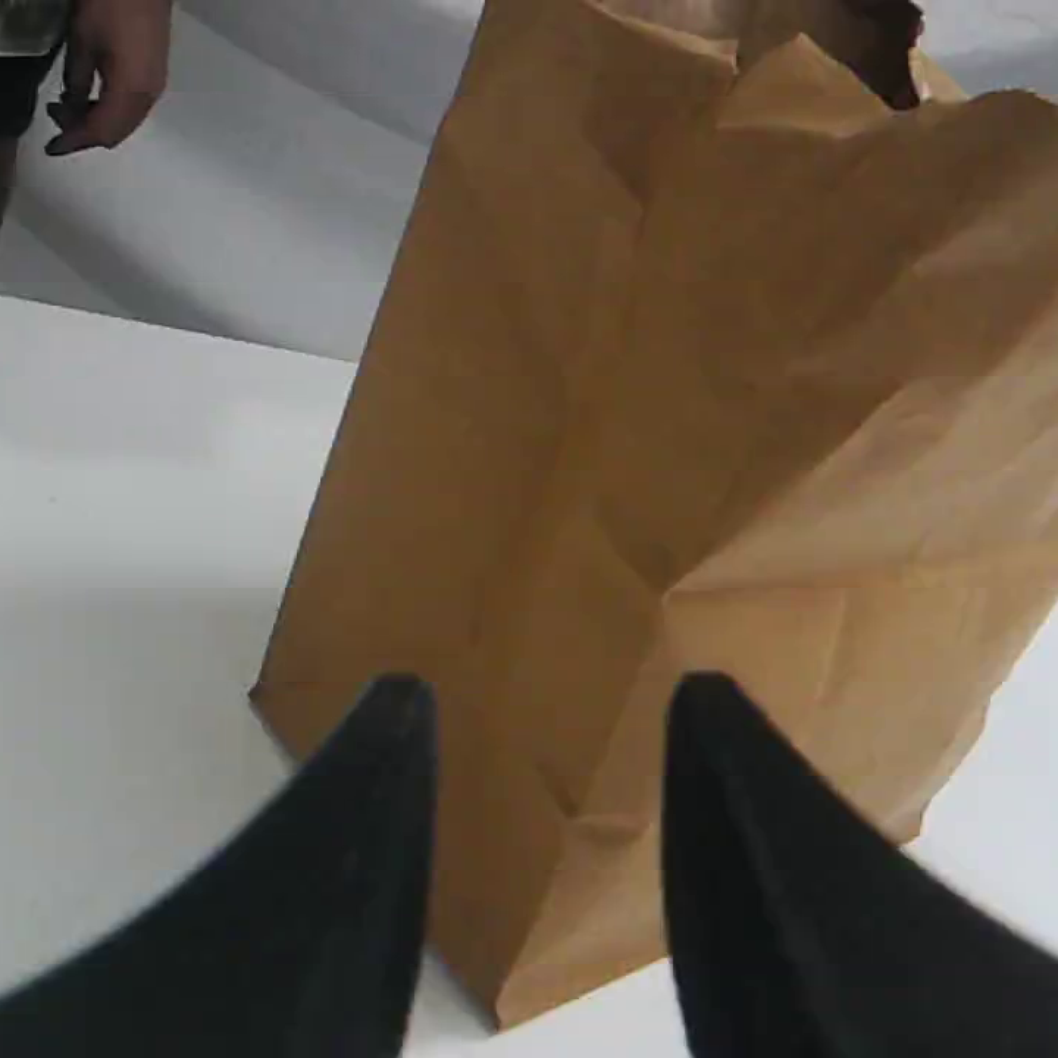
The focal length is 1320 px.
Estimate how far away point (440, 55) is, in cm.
126.1
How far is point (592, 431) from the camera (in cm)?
33.1
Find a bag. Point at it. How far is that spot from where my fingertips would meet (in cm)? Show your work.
Where the fingertips would meet: at (559, 772), depth ~ 12.2 cm
Bag: at (800, 328), depth ~ 29.4 cm
Forward = object depth - fingertip depth = 29.4 - 12.2 = 17.2 cm
Right of the fingertips ~ 5.6 cm
Down from the fingertips ~ -5.7 cm
Distance = sqrt(forward**2 + right**2 + down**2) = sqrt(17.2**2 + 5.6**2 + (-5.7)**2) = 19.0 cm
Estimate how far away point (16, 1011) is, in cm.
6.6
